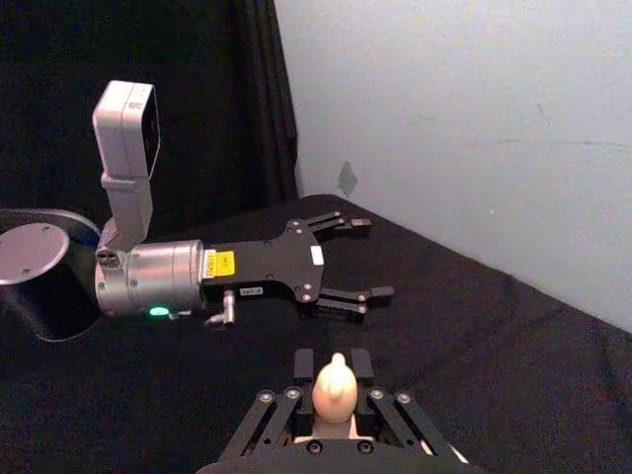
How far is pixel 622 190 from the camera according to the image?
14.10 inches

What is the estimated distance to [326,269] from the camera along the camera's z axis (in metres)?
0.564

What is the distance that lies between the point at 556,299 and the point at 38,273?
495 millimetres

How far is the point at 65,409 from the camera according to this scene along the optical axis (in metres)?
0.356

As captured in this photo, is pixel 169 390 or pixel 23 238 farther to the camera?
pixel 169 390

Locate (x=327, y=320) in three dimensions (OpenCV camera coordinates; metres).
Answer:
(0.016, 0.097, 0.455)

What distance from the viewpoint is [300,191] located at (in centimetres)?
99.0

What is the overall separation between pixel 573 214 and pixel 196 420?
1.390ft

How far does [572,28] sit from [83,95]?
780mm

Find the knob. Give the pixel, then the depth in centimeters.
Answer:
(335,388), 12.8 centimeters

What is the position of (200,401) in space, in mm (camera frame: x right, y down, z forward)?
(-104, 152, 357)

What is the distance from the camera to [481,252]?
1.742ft

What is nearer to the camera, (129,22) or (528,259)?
(528,259)

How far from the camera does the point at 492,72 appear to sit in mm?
437

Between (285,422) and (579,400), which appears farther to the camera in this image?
(579,400)

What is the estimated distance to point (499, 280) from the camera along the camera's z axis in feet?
1.586

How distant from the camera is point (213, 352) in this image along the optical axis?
0.421m

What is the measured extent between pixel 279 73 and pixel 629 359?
0.778 meters
